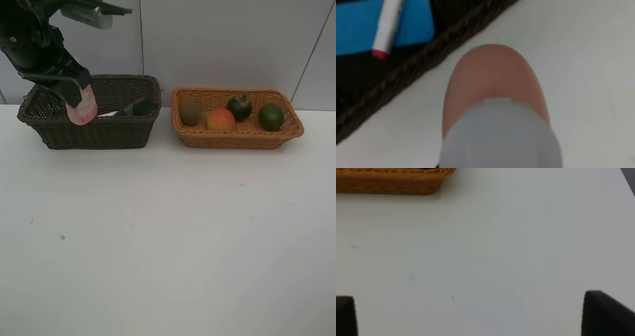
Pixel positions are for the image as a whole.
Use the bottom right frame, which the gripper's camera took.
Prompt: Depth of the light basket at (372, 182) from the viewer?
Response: 51.7 centimetres

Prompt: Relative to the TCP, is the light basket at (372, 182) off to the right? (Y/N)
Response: N

